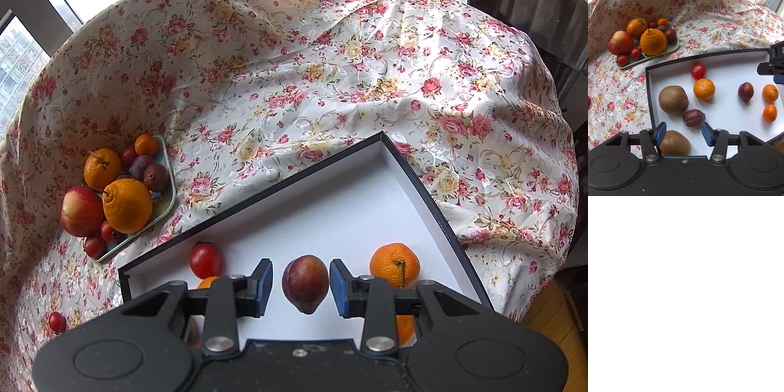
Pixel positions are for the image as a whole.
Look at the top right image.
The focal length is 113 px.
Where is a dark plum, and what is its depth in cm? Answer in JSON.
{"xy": [694, 118], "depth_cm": 19.4}
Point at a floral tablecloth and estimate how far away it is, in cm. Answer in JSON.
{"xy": [714, 30], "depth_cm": 29.4}
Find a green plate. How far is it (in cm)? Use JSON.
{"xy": [674, 46], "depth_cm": 27.7}
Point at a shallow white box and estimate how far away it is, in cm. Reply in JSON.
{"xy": [729, 60], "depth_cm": 25.1}
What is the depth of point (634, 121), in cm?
22.7
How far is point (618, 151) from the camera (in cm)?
5.9
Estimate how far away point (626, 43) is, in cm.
23.7
